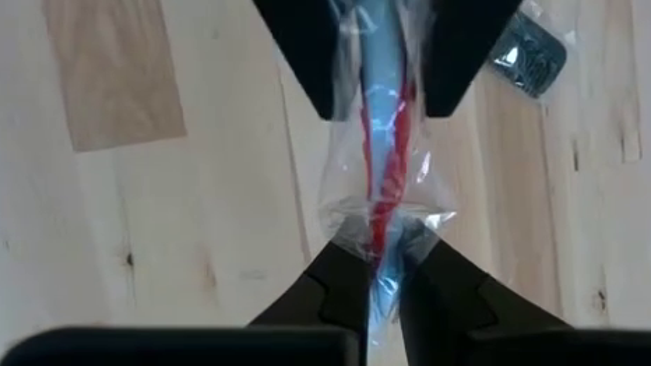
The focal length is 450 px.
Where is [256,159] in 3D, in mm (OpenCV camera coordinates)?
(-30, -10, 200)

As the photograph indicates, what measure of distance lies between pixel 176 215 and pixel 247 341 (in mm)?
174

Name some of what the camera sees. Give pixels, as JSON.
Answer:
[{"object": "clear wrap bunches", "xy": [379, 240]}, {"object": "thin clear-wrapped stick", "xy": [376, 171]}]

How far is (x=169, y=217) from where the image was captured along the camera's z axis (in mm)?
199

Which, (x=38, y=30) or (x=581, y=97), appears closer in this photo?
(x=38, y=30)

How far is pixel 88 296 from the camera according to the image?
200 mm

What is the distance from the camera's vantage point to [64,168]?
0.191 meters

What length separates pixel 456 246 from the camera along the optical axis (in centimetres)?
21.8

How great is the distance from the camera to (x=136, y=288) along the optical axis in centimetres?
20.2

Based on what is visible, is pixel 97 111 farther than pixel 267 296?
No

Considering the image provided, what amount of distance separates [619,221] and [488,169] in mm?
78

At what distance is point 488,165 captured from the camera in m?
0.214

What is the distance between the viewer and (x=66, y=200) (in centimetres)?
19.3

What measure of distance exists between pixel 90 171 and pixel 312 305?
162 millimetres

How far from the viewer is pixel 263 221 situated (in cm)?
20.4

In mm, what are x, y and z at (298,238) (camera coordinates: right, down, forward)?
(-12, 25, 208)

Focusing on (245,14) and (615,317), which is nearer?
(245,14)

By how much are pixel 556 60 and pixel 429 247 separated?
0.169 m
